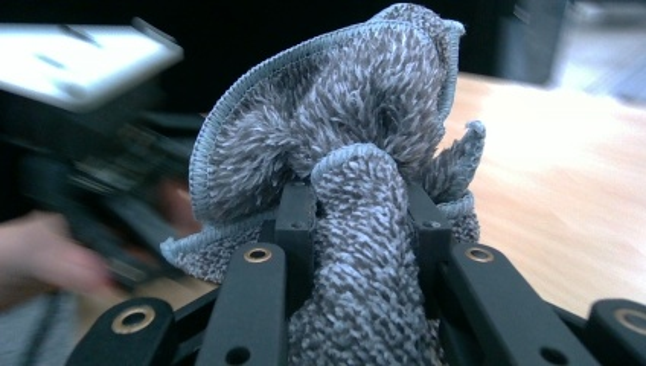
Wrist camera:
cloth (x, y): x=358, y=128
